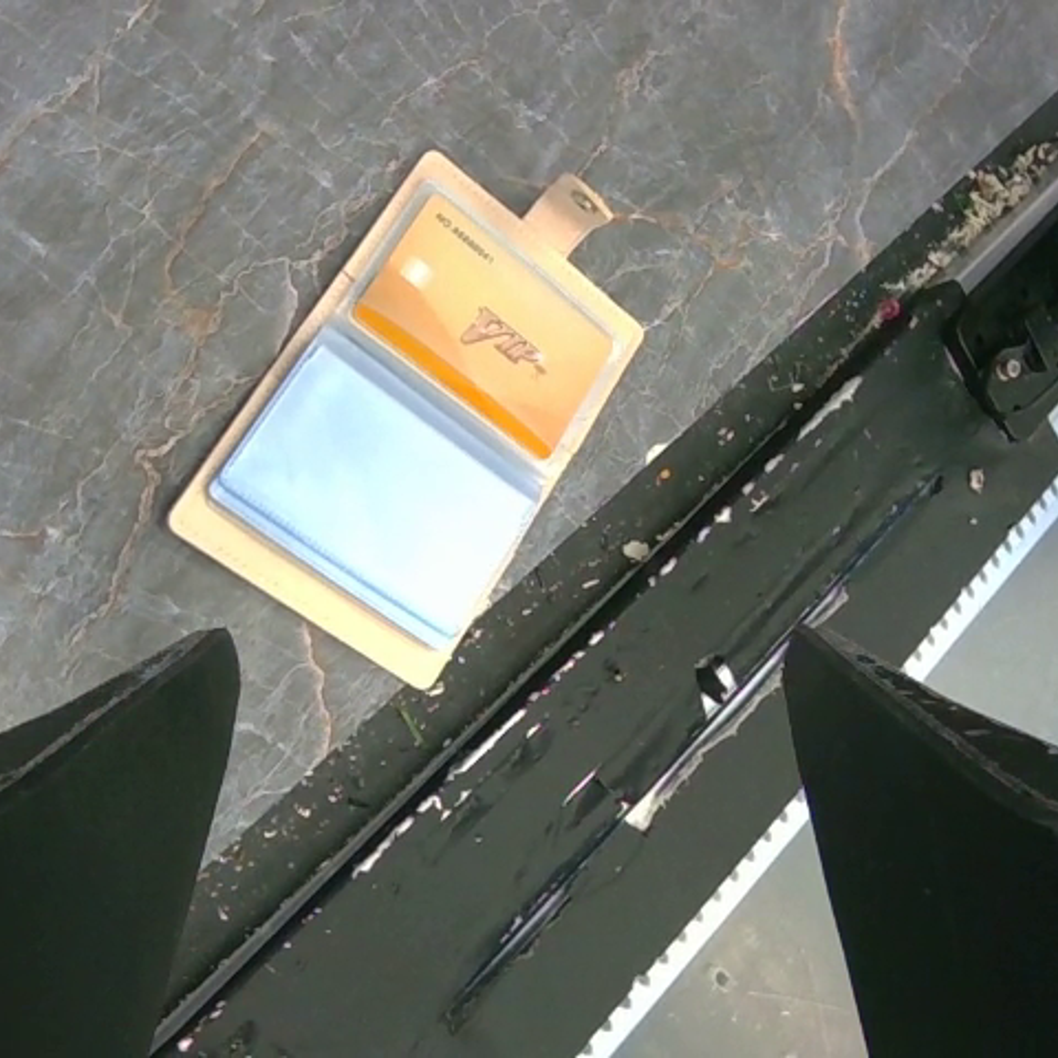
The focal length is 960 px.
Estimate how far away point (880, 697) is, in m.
0.112
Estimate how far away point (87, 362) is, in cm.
28.5
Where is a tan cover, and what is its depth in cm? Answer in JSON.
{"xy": [567, 214], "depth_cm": 34.3}
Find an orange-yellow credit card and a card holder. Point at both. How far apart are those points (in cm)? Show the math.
Orange-yellow credit card: pixel (457, 307), depth ≈ 32.6 cm
Card holder: pixel (366, 474), depth ≈ 31.1 cm
Gap in the image plane ≈ 6.5 cm
Depth gap = 32.6 − 31.1 = 1.5 cm
Total distance = √(gap in the image plane² + depth gap²) = √(6.5² + 1.5²) = 6.7 cm
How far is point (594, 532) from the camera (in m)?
0.369
